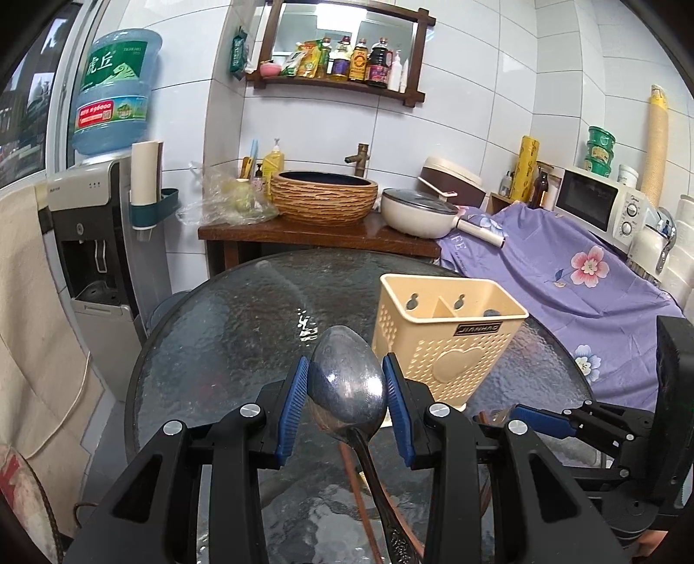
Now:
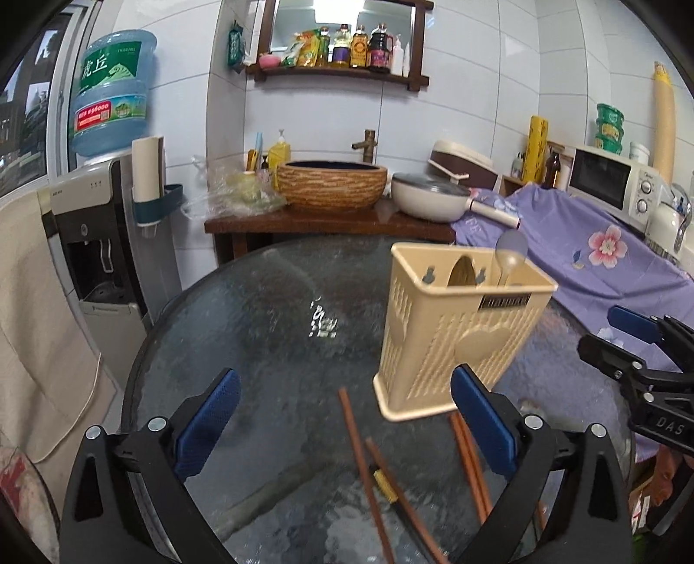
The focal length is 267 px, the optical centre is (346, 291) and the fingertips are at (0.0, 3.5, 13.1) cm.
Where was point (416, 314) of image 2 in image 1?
[399, 337]
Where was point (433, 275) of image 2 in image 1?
[416, 301]
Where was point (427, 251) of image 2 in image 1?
[412, 279]
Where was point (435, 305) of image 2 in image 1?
[416, 331]
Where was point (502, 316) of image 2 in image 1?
[475, 340]
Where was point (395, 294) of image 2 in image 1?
[382, 318]
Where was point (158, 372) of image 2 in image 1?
[157, 377]
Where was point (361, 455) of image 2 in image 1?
[348, 456]
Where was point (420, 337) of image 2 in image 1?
[402, 357]
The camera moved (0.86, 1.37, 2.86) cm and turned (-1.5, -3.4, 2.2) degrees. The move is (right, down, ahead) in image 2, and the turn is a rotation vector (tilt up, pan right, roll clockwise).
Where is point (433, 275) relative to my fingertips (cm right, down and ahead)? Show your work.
In image 1: (416, 301)
Lens distortion: small
Without the rotation = (416, 301) rotated by (1.5, 3.4, -2.2) degrees = (433, 291)
Disparity in y = 291 - 275 = 16 px
Pixels from centre = 291 - 291 = 0 px
Depth = (focal length * move down - pixels from centre * move ahead) / disparity = (267 * 1.37 - 0 * 2.86) / 16 = (365.79 - 0) / 16 = 365.79 / 16 = 22.9 cm
Right of the camera ≈ 7.7 cm
Down from the camera ≈ -1.4 cm
Offset = (right, down, depth) - fingertips = (7.7, -1.4, 22.9) - (0.0, 3.5, 13.1) = (7.7, -4.9, 9.8) cm
If I closed now, would that point be between the fingertips? no
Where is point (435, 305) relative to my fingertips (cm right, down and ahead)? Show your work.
In image 1: (416, 331)
Lens distortion: too large to triangulate
Depth ≈ 16.2 cm
Right of the camera ≈ 5.6 cm
Down from the camera ≈ 0.9 cm
Offset = (right, down, depth) - fingertips = (5.6, 0.9, 16.2) - (0.0, 3.5, 13.1) = (5.6, -2.6, 3.1) cm
If I closed now, would that point be between the fingertips? no
